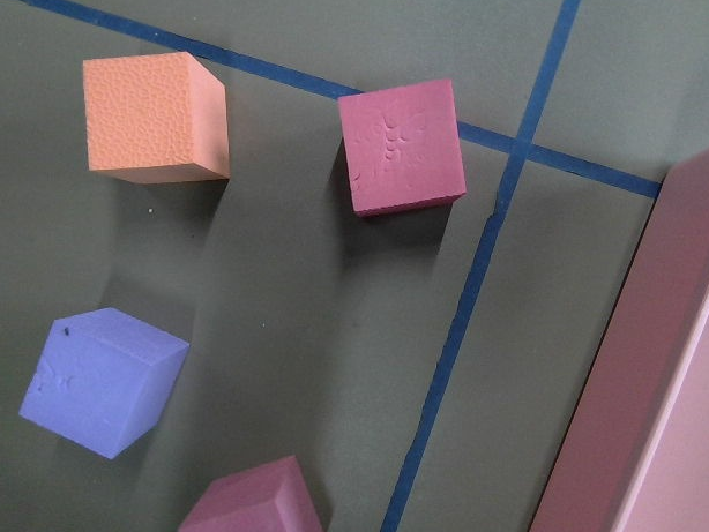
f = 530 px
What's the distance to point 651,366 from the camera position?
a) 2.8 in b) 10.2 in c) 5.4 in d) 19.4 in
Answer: b) 10.2 in
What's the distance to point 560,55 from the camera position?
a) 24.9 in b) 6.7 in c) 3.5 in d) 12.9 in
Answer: d) 12.9 in
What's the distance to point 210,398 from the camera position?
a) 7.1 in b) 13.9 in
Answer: b) 13.9 in
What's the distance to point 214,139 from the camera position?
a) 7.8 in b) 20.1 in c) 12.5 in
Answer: c) 12.5 in
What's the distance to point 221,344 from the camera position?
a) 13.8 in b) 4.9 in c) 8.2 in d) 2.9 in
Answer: a) 13.8 in
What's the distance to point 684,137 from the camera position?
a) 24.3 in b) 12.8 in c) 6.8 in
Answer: b) 12.8 in
